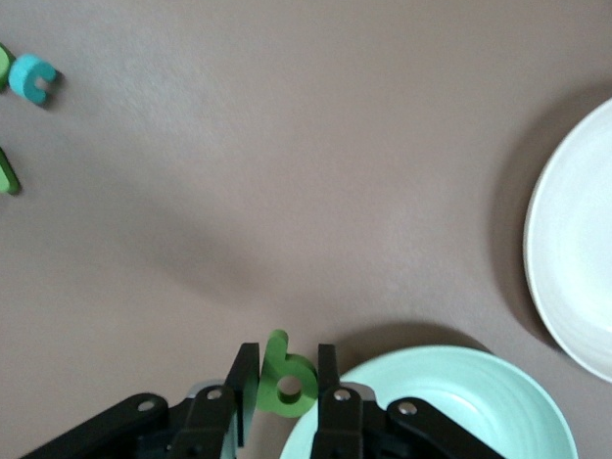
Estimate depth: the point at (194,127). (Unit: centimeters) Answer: 23.4 centimeters
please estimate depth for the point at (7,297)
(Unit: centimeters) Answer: 23.4 centimeters
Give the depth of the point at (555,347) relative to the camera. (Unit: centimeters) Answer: 26.0 centimeters
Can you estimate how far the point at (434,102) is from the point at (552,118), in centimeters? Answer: 8.1 centimeters
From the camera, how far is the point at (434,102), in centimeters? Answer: 24.1 centimeters
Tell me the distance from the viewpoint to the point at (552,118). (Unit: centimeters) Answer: 24.7 centimeters
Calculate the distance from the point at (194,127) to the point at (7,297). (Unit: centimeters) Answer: 15.6 centimeters
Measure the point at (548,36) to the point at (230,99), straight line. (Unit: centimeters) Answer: 20.8 centimeters
